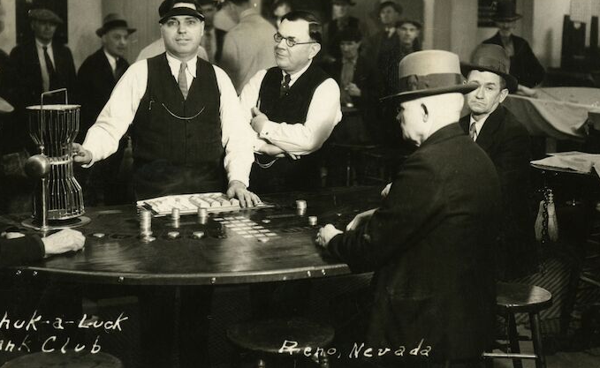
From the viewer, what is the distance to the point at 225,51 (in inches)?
255

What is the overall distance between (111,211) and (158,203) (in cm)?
22

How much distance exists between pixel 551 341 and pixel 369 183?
3.10 meters

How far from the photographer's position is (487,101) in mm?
4055

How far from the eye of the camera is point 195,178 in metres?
4.21

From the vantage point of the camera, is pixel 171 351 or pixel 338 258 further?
pixel 171 351

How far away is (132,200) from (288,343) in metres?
3.29

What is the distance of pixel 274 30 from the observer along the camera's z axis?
679 centimetres

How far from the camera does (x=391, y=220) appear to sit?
2.67 metres

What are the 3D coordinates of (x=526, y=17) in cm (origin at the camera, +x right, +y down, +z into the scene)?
(277, -205, 963)

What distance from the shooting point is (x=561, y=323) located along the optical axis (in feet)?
15.5

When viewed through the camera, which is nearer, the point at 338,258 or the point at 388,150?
the point at 338,258

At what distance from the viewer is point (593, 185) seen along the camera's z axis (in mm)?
4725

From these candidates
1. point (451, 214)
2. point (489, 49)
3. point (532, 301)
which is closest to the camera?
point (451, 214)

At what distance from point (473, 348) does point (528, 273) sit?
1.42 meters

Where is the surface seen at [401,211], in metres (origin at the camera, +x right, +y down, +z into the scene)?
(0.34, 0.09, 2.65)

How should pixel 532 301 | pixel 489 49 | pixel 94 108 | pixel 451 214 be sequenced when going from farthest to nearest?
pixel 94 108, pixel 489 49, pixel 532 301, pixel 451 214

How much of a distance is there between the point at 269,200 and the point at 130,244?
99cm

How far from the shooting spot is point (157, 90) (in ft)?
13.5

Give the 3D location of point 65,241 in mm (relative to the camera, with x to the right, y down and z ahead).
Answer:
(-869, 213, 2874)

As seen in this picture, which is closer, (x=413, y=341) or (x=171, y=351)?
(x=413, y=341)

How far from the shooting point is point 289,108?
4.67 meters

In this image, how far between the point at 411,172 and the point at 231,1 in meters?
4.69
